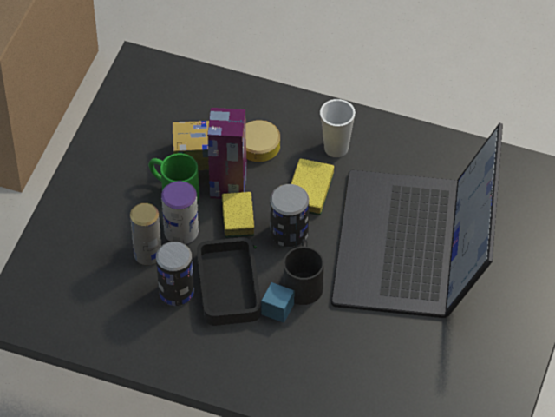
From this vantage point, how far off is the can near column 174, row 274?
(1) 3.77 m (2) 7.15 m
=> 1
Where along the depth axis is the cup near column 336, row 126, counting from the camera?
(1) 8.50 m (2) 3.98 m
=> 2
Please estimate how far the block near column 277, row 302 lies from the cup near column 336, row 126.
(1) 0.59 m (2) 0.39 m
=> 2
Report the depth value at the spot at pixel column 124, row 73.
(1) 4.20 m (2) 1.36 m (3) 2.39 m
=> 1
Work out how far the sponge near column 314, row 182 is from the camera's viewpoint.
(1) 4.00 m (2) 1.84 m
=> 1
Depth to the spot at pixel column 400, row 292, please.
(1) 3.86 m (2) 2.61 m
=> 1
Between the can near column 174, row 274 and the sponge near column 314, row 182, how far is it?
(1) 0.39 m (2) 0.56 m
=> 1
